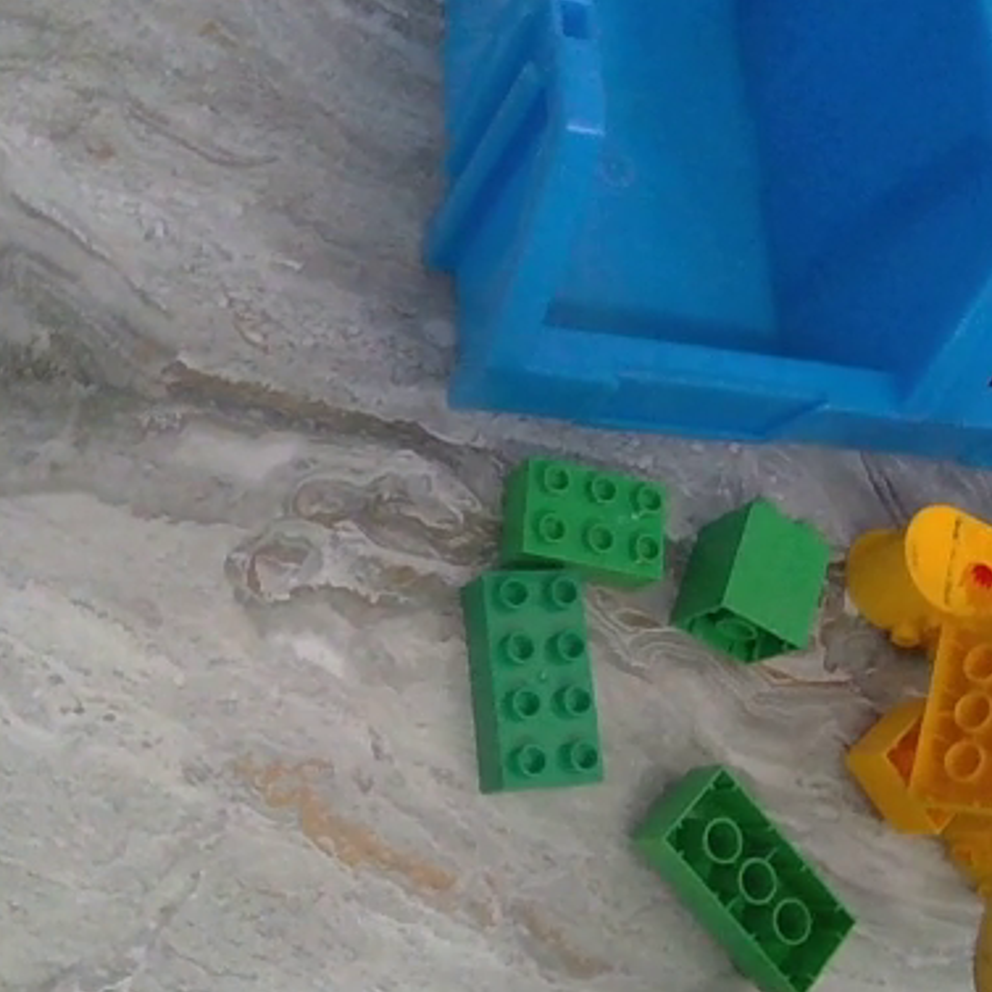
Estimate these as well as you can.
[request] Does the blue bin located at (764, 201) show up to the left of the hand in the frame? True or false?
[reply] false
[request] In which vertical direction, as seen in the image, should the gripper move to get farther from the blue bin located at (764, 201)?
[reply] down
